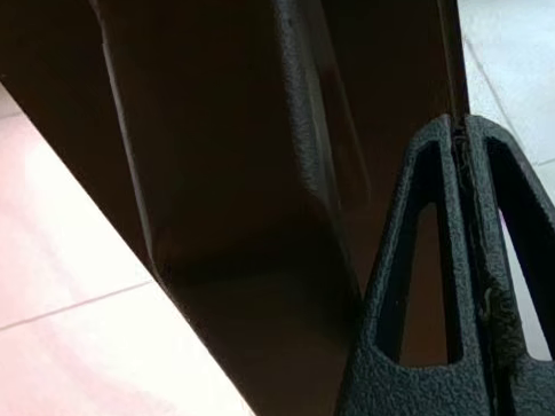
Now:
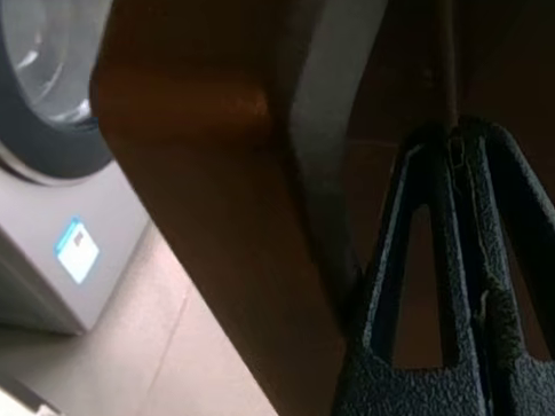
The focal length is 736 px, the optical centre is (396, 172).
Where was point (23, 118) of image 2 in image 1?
out of view
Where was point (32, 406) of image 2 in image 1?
out of view
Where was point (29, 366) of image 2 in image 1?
out of view
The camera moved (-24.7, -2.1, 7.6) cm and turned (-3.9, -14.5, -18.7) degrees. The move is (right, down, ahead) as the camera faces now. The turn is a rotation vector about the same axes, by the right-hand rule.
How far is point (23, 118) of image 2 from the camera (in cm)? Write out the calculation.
In image 1: out of view, so can't triangulate
Depth ≈ 91.1 cm
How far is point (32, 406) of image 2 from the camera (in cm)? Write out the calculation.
In image 1: out of view, so can't triangulate
Depth ≈ 107.9 cm
